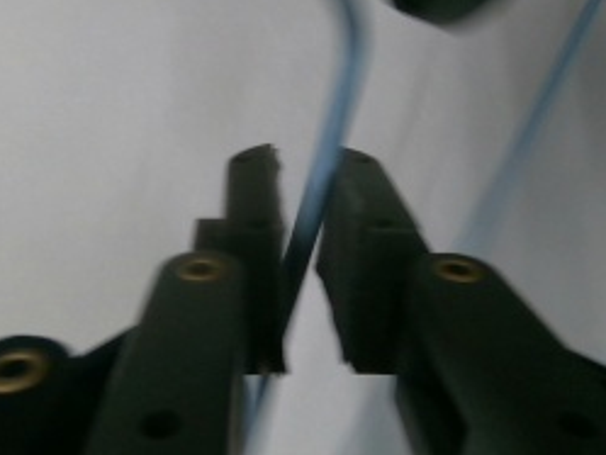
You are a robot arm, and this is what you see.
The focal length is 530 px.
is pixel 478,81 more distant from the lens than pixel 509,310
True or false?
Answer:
true
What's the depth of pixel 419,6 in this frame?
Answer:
10.5 cm
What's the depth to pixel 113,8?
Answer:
27.4 cm
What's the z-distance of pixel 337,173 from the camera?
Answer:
10.8 cm
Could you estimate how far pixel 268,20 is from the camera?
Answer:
26.7 cm
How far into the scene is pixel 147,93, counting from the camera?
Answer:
25.3 cm
